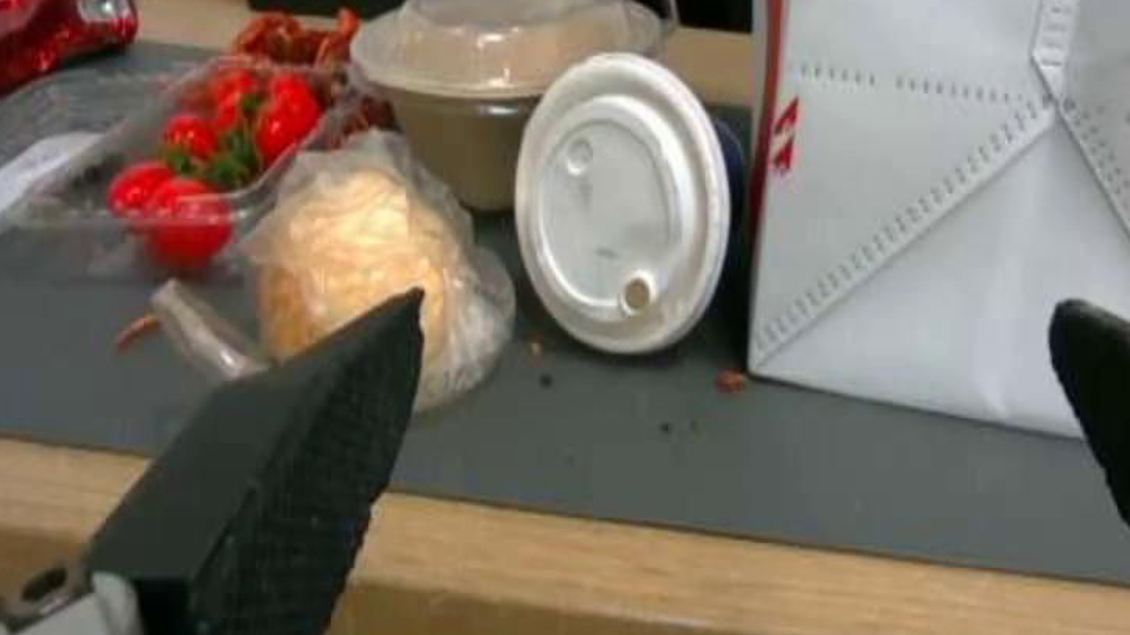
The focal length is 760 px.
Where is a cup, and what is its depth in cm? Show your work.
Pixel: (626, 203)
Edge pixels: (514, 205), (731, 205)
Apparent size = 731 - 514 = 217 px
Real size ≈ 9.2 cm
Depth = focal length · real size / apparent size = 760 · 9.2 / 217 = 32.2 cm
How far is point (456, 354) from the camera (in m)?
0.28
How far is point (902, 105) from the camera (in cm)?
27.0
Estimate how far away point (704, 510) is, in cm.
25.5
